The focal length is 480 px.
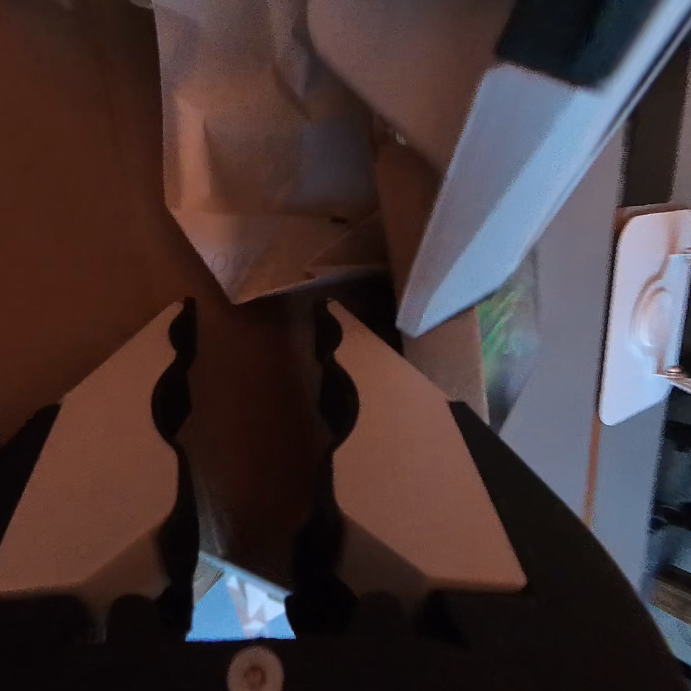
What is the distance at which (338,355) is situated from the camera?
10.8 cm

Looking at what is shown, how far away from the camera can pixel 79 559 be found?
6.0 cm

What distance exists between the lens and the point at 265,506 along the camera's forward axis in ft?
0.519

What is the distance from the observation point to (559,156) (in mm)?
75

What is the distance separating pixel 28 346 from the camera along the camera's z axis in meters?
0.105

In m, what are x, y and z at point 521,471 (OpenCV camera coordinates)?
(0.028, 0.021, 0.086)

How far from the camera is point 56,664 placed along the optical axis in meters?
0.046

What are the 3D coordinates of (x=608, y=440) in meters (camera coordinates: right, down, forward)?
(0.292, 0.109, 0.616)

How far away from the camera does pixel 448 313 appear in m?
0.110

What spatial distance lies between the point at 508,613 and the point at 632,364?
61.4 centimetres

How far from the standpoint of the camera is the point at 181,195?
0.140 metres

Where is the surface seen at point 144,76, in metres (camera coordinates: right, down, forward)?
(-0.064, -0.084, 0.140)

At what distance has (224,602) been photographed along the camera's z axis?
11.86 inches
